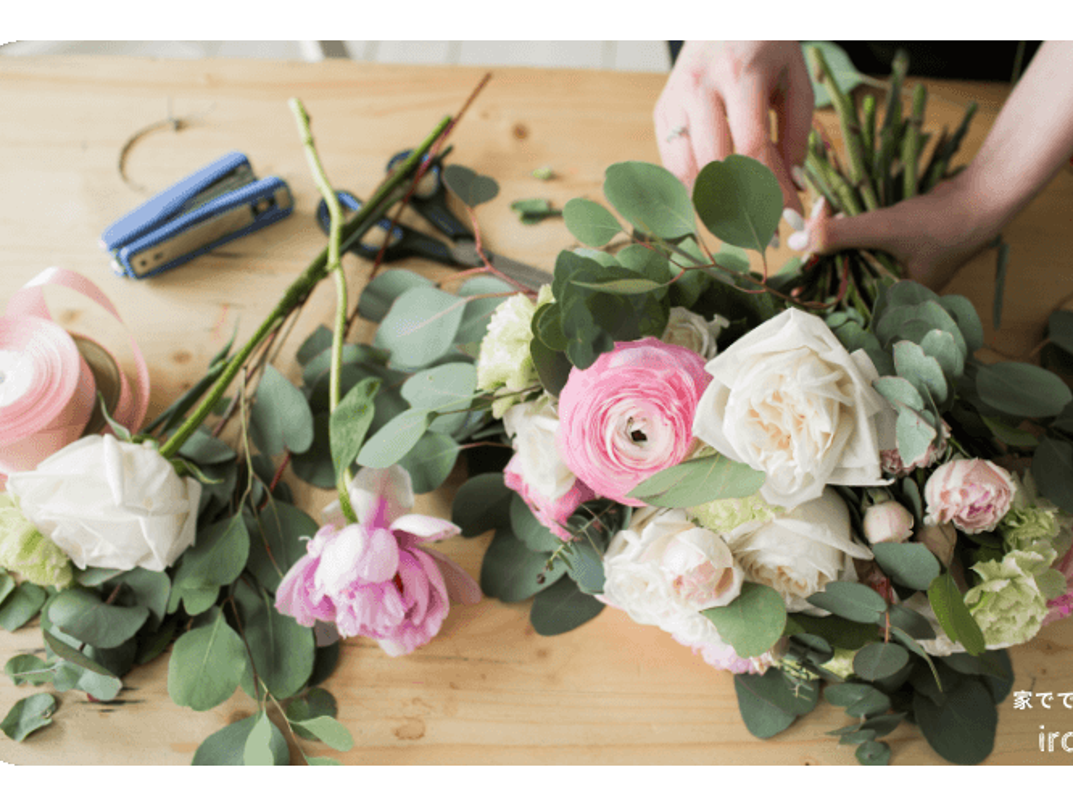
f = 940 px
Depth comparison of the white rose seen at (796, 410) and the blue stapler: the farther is the blue stapler.
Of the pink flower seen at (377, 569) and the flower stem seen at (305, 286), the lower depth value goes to the pink flower.
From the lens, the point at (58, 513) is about eighteen inches away.
